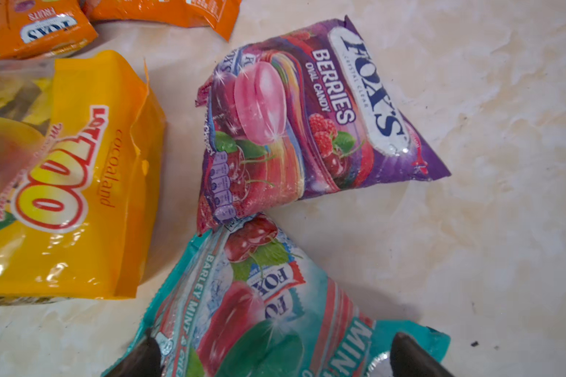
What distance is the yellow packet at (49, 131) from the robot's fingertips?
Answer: Approximately 0.159 m.
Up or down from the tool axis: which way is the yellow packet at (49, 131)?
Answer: Up.
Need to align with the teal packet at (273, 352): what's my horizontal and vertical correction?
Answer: Right: 0.001 m and down: 0.020 m.
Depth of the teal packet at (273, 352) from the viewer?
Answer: Approximately 0.114 m.
